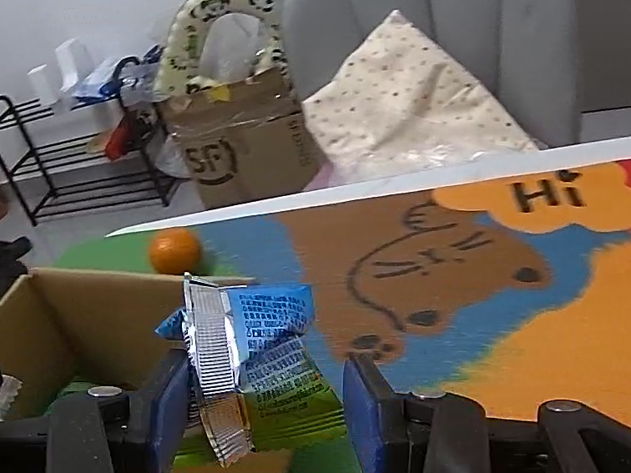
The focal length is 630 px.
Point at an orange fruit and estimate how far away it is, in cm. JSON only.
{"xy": [172, 250], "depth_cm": 46.8}
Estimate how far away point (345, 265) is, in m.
0.44
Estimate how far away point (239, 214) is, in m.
0.54
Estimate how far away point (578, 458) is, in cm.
7.5
